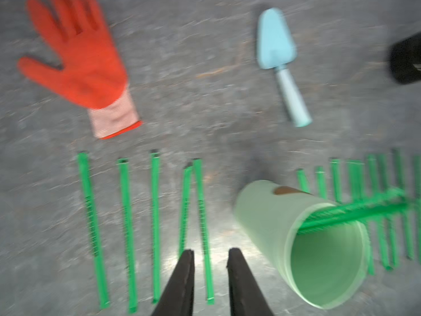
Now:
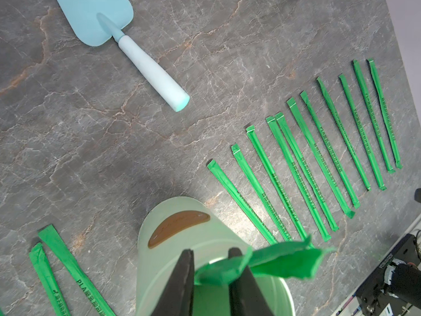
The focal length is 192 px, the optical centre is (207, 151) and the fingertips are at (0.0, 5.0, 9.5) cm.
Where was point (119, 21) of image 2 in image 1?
[284, 58]
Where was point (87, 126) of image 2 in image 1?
[240, 112]
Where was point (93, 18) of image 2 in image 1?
[270, 51]
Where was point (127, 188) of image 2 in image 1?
[246, 160]
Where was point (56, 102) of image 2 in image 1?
[231, 90]
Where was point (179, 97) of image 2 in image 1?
[305, 118]
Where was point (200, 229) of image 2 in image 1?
[312, 197]
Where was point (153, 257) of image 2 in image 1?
[279, 200]
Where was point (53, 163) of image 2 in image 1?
[215, 124]
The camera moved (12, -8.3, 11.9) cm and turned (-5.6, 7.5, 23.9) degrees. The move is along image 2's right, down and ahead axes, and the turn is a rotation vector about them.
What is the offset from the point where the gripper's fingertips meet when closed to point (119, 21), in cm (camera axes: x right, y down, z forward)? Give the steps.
In image 1: (284, 58)
Lens distortion: small
With the camera's turn undone = (284, 58) rotated by (5.6, -7.5, -23.9) degrees = (212, 18)
Shift in x = 212 - 119 = 93 px
Pixels from centre = 212 - 207 = 5 px
Depth = (focal length · move right - pixels from centre · move ahead) / shift = (192 · 12 - 5 · 11.9) / 93 = (2304 - 59.5) / 93 = 2244.5 / 93 = 24.1 cm
Right of the camera ≈ -11.1 cm
Down from the camera ≈ -15.4 cm
From the fingertips = (right, down, depth) - fingertips = (-11.1, -15.4, 24.1) - (0.0, 5.0, 9.5) = (-11.1, -20.4, 14.6) cm
Between the fingers? no
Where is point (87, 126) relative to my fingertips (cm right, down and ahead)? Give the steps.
In image 1: (240, 112)
Lens distortion: small
With the camera's turn undone = (240, 112) rotated by (5.6, -7.5, -23.9) degrees = (193, 88)
Shift in x = 193 - 87 = 106 px
Pixels from centre = 193 - 207 = -14 px
Depth = (focal length · move right - pixels from centre · move ahead) / shift = (192 · 12 - (-14) · 11.9) / 106 = (2304 - (-166.6)) / 106 = 2470.6 / 106 = 23.3 cm
Right of the camera ≈ -14.6 cm
Down from the camera ≈ -2.8 cm
From the fingertips = (right, down, depth) - fingertips = (-14.6, -2.8, 23.3) - (0.0, 5.0, 9.5) = (-14.6, -7.8, 13.8) cm
Between the fingers? no
